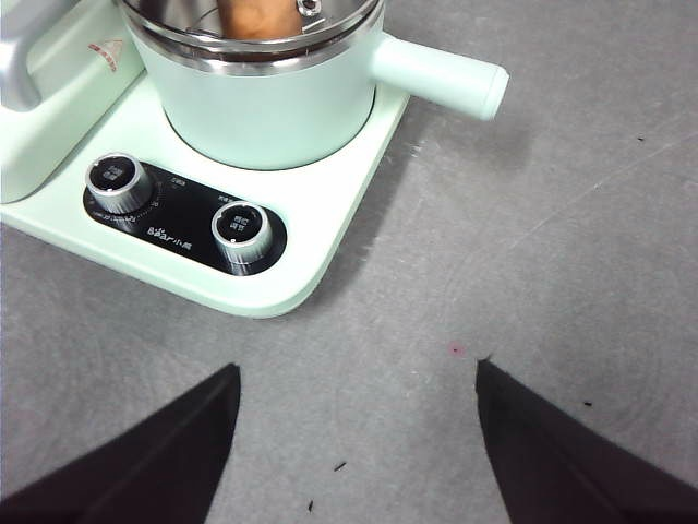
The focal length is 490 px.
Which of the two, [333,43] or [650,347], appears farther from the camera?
[650,347]

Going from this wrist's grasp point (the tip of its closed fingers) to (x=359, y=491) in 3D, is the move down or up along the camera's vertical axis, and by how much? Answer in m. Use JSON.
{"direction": "down", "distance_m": 0.106}

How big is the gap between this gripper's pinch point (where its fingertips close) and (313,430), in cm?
20.0

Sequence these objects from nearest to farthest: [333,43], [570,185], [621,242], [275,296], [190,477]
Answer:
[190,477], [333,43], [275,296], [621,242], [570,185]

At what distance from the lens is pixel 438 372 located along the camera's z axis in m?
0.325

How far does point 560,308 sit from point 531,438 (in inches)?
11.11

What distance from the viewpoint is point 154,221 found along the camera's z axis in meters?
0.306

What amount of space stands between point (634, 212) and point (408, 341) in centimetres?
21.2

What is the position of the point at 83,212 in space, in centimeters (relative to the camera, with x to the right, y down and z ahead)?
(-17.1, -3.0, 30.9)

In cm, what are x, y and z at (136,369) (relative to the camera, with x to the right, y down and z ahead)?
(-14.3, 7.0, 31.9)

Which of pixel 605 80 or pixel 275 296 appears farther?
pixel 605 80

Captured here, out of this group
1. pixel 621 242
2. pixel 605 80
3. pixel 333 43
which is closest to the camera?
pixel 333 43

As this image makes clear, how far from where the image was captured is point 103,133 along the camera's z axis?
338 millimetres

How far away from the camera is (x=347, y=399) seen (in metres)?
0.315

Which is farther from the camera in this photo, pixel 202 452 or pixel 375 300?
pixel 375 300

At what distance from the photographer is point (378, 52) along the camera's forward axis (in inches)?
11.60

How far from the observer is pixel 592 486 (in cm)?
7.2

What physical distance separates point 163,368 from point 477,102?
256 mm

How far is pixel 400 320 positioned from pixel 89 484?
0.278 metres

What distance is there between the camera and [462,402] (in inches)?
12.46

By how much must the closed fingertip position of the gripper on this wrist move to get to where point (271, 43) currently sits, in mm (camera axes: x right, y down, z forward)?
(-45, -139, 126)

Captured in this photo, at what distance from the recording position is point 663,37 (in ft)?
1.604

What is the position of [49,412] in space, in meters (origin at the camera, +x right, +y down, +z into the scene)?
(-0.190, 0.094, 0.305)

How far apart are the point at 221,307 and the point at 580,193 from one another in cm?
29.1

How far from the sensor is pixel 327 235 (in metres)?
0.308

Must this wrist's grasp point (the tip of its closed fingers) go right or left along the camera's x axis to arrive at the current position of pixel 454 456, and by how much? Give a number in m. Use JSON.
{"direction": "right", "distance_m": 0.058}

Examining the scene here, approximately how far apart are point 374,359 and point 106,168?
0.675 feet
